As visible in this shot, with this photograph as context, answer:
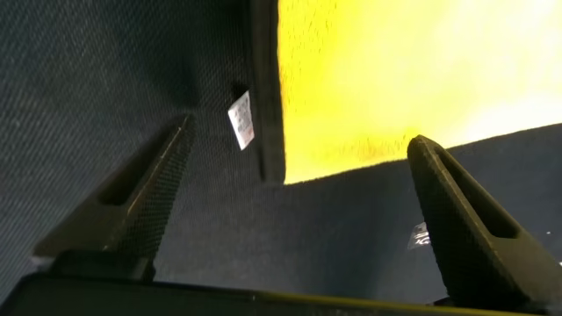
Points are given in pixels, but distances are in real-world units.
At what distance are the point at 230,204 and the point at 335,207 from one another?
0.232 feet

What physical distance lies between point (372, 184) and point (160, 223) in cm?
13.8

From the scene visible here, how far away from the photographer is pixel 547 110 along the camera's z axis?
18.0 centimetres

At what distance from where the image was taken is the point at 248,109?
0.443ft

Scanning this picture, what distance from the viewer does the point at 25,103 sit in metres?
0.11

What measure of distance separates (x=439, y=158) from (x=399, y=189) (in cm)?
9.7

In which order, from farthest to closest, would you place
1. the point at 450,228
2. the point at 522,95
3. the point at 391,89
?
the point at 522,95
the point at 391,89
the point at 450,228

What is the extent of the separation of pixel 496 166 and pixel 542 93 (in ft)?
0.20

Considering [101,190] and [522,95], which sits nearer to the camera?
[101,190]

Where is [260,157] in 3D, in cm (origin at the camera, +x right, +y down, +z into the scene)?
(-0.8, 0.0, 15.2)

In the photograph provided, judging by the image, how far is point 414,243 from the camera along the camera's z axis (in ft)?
0.78

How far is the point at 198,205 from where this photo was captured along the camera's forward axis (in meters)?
0.16

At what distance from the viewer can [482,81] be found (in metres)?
0.15

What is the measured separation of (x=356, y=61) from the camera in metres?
0.13

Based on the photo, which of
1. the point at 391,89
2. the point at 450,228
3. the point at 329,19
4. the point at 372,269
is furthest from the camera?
the point at 372,269

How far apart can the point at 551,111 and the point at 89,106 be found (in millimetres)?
264

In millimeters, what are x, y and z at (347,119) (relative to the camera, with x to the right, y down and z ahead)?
(38, -19, 149)

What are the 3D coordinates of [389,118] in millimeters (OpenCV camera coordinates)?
(62, -21, 155)

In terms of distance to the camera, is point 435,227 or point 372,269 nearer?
point 435,227

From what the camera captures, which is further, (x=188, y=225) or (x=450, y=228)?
(x=188, y=225)

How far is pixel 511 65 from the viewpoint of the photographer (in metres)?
0.15

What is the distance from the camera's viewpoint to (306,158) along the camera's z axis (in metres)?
0.16

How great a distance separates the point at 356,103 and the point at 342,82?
0.01m
